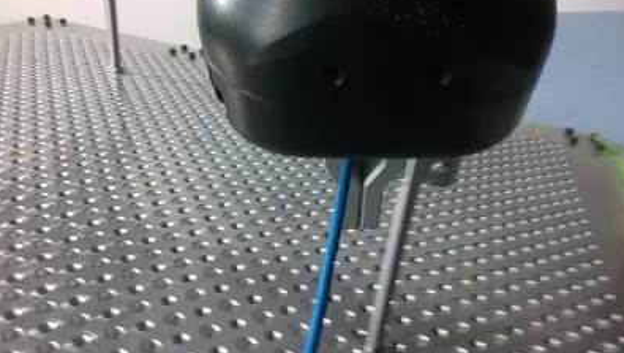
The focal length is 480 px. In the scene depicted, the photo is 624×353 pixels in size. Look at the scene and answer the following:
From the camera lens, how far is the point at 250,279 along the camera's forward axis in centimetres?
27.6

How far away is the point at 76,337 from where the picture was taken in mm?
226

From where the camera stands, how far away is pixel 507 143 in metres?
0.522

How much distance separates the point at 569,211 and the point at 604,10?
2.396 ft

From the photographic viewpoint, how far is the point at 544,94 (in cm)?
71.9

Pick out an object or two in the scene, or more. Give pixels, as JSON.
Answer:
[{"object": "blue cable", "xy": [327, 266]}]

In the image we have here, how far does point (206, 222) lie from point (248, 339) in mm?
107

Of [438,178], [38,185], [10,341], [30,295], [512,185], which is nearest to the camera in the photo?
[438,178]

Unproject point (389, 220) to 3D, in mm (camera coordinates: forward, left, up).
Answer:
(348, -57, -32)

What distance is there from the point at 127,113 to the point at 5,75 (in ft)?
0.534

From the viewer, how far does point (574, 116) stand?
2.164 feet

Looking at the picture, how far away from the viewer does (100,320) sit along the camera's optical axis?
23.7 centimetres

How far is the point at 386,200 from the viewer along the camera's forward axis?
1.238ft

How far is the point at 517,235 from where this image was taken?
0.353 meters

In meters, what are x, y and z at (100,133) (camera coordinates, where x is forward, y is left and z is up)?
(0.426, 0.184, 0.037)

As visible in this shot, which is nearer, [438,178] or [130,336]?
[438,178]

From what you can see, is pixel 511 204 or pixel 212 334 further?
pixel 511 204

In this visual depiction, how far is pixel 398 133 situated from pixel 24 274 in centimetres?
25.0
